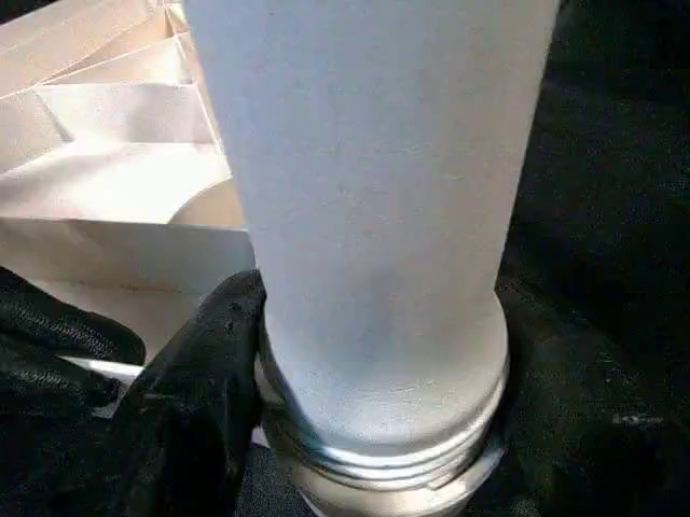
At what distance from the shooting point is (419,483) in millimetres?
81

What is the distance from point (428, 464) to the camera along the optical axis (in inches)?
3.18

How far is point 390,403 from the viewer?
0.08m

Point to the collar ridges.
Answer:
[377,451]

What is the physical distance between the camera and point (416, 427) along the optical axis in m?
0.08

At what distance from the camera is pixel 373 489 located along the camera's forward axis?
3.22 inches

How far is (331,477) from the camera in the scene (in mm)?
83
